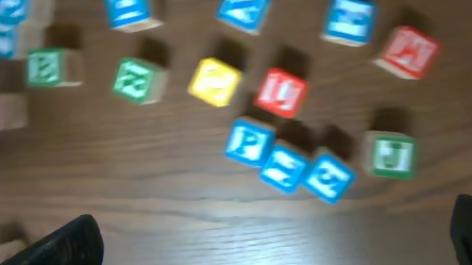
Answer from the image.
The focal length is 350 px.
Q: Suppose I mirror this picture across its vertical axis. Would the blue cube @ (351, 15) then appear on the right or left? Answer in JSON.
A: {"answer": "left"}
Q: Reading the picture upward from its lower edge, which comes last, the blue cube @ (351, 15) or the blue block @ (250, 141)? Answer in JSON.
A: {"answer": "the blue cube"}
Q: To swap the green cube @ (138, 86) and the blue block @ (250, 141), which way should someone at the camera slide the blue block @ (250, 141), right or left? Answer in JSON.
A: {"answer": "left"}
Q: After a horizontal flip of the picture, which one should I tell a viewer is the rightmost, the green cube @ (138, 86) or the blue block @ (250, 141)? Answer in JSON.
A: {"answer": "the green cube"}
